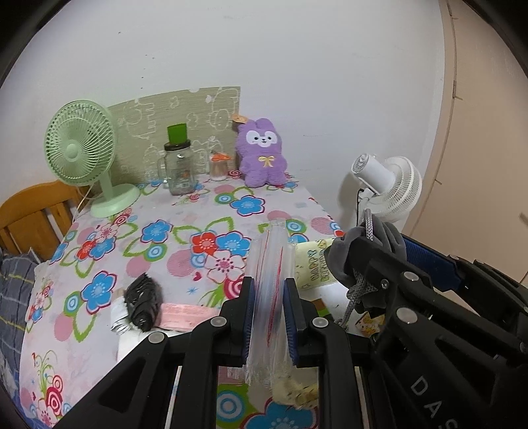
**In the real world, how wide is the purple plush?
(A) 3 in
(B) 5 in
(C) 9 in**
(B) 5 in

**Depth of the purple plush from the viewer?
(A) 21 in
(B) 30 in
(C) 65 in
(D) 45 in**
(A) 21 in

